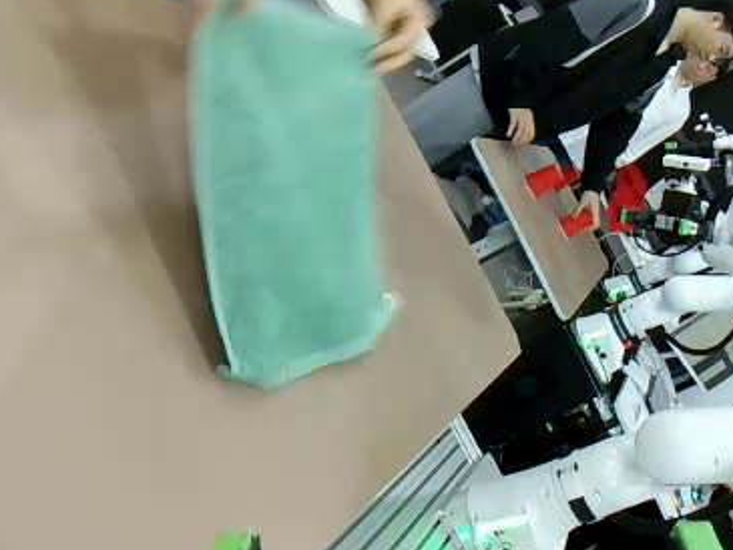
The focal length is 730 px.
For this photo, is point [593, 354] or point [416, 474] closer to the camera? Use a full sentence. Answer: Between point [593, 354] and point [416, 474], the one closer to the camera is point [416, 474].
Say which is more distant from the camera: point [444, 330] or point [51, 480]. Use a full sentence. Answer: Comparing point [51, 480] and point [444, 330], the more distant object is point [444, 330].
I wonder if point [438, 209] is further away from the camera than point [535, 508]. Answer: yes
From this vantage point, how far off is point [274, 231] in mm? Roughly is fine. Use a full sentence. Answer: Point [274, 231] has a depth from the camera of 629 mm.
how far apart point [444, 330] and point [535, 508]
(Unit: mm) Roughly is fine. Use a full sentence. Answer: The 3D distance between point [444, 330] and point [535, 508] comes to 302 mm.
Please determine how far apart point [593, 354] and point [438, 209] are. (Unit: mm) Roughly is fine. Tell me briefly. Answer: Straight-line distance, point [593, 354] to point [438, 209]: 1092 mm.
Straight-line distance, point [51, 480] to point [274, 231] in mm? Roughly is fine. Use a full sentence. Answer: The distance from point [51, 480] to point [274, 231] is 298 mm.
